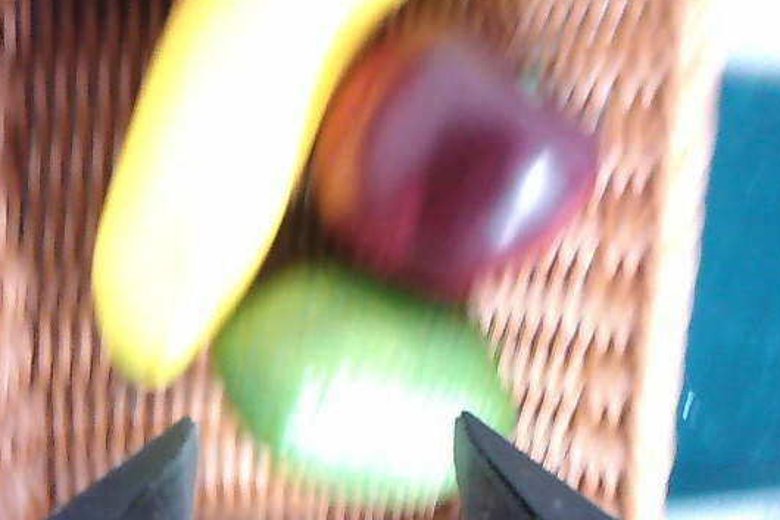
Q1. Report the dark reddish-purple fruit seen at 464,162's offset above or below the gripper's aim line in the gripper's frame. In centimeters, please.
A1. Up by 4.3 centimeters

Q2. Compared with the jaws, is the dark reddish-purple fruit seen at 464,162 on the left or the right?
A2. Right

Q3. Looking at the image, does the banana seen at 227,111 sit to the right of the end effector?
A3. No

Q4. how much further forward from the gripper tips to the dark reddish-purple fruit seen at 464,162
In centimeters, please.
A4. About 3.5 centimeters

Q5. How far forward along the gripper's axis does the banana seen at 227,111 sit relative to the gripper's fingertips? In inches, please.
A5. About 1.5 inches

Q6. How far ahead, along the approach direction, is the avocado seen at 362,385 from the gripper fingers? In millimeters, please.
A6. About 36 millimeters

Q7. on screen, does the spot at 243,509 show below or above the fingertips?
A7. Below

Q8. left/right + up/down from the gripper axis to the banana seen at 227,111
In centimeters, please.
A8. Left by 2.2 centimeters and up by 5.4 centimeters

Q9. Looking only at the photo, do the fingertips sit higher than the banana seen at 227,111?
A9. No

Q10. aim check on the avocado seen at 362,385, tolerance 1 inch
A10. Yes

